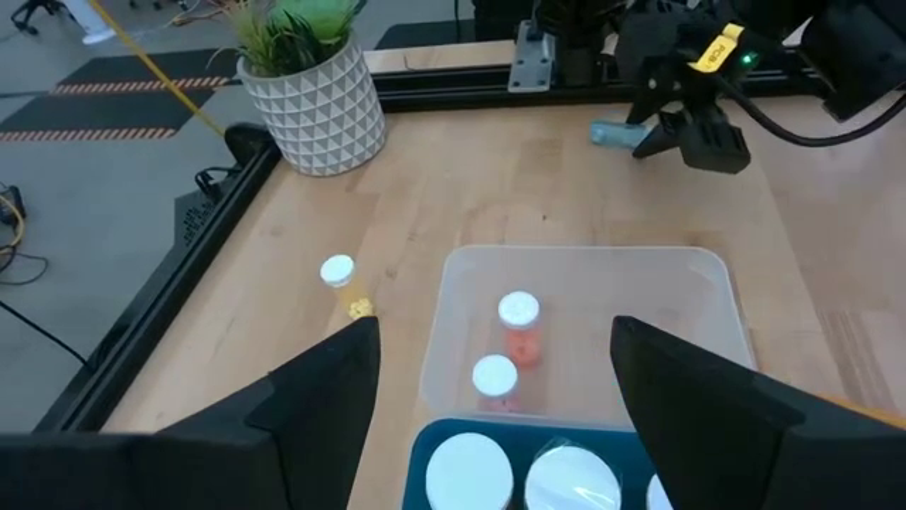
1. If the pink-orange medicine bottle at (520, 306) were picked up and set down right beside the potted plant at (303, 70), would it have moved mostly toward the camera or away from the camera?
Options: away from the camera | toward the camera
away from the camera
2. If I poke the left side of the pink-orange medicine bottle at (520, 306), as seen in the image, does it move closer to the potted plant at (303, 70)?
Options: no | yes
no
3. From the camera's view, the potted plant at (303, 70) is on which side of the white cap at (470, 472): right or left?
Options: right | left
left
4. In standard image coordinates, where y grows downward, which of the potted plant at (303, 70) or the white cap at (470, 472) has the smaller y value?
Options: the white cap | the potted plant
the potted plant
